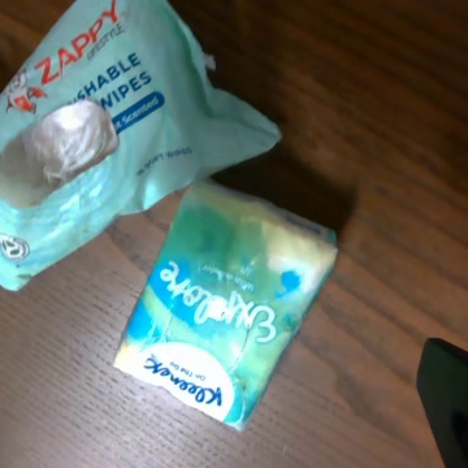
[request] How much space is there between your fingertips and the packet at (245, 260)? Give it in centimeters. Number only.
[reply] 5
